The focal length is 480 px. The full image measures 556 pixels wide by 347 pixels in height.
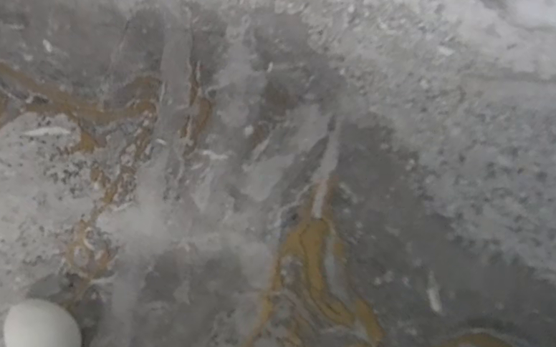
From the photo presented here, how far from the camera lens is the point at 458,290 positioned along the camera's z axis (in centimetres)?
12.1

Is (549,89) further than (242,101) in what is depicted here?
Yes

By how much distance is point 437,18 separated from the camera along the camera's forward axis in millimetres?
133

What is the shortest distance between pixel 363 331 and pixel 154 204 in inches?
2.05

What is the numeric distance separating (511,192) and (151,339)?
3.39 inches

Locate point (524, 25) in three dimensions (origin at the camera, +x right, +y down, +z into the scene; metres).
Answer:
(0.054, -0.032, 0.139)

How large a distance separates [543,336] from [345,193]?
0.049 meters

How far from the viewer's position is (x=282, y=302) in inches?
4.31

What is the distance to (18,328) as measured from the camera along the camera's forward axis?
8.9cm

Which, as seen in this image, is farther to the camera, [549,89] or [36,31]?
[549,89]

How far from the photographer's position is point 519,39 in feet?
0.451

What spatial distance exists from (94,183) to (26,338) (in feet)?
0.115

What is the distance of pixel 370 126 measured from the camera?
12.3cm

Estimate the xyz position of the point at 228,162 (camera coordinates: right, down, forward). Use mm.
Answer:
(-12, -2, 112)

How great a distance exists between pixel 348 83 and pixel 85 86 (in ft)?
0.202

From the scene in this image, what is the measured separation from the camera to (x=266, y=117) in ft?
0.384

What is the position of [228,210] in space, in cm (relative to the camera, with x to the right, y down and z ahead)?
(-1.2, 0.8, 11.0)

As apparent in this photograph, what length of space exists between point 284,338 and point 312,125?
46 millimetres

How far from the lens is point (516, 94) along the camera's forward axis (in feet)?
0.440

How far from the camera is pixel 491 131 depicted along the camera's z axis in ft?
0.429
